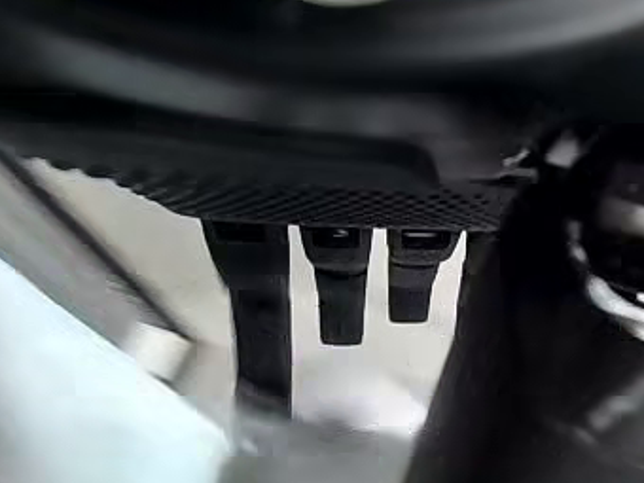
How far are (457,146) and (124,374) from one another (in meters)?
0.147

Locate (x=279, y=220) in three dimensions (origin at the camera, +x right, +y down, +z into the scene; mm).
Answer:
(-6, -3, 93)

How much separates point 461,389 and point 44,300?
0.160 metres

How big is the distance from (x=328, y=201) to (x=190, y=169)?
2.0 centimetres

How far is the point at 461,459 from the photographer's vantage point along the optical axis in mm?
66

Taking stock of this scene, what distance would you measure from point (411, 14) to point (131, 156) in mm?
33

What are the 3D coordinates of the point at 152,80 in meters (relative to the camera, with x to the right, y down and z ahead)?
(-0.015, -0.014, 0.058)

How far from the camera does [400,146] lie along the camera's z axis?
60 mm

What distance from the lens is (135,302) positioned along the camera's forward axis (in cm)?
95.0

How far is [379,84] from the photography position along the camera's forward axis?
2.15 inches

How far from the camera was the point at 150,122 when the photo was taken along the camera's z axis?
61 mm

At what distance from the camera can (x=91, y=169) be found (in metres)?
0.071

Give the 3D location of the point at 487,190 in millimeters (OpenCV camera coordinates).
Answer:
(22, -7, 74)

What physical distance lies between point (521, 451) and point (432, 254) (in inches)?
3.30

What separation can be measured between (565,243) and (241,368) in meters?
0.115

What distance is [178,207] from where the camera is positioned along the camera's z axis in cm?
8.7

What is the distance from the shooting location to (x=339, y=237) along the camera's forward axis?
145 mm

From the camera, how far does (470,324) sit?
0.232 ft
